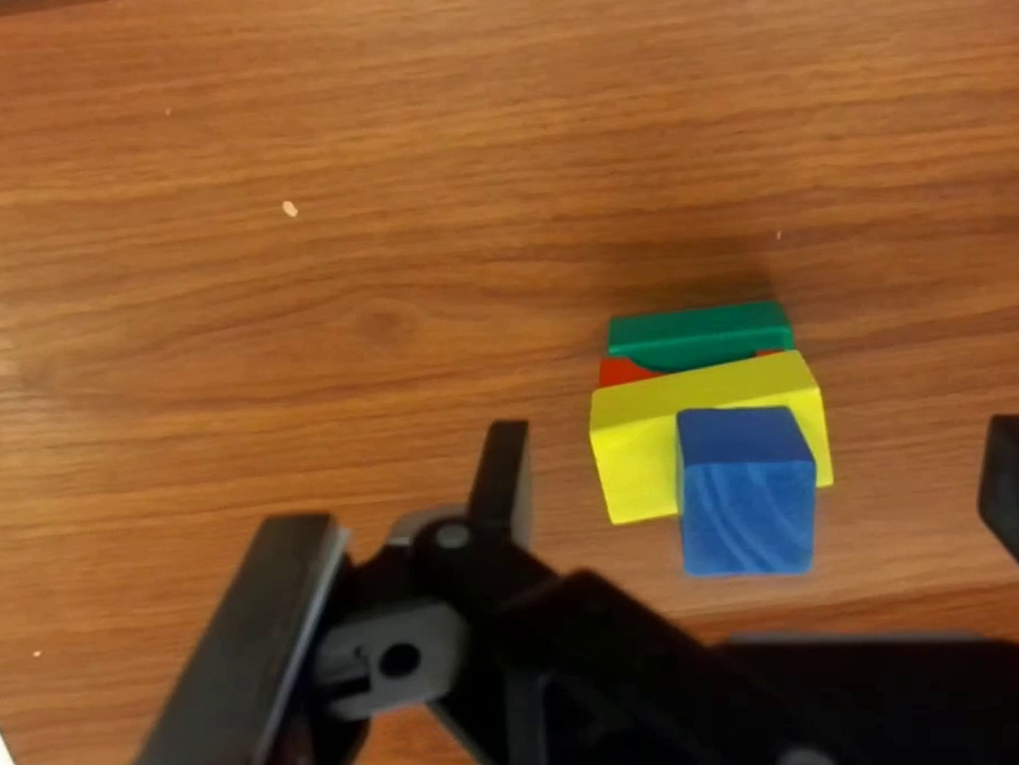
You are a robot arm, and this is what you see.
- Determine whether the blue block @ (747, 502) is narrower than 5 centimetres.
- Yep.
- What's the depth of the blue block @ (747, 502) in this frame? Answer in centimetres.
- Maybe 17.7 centimetres.
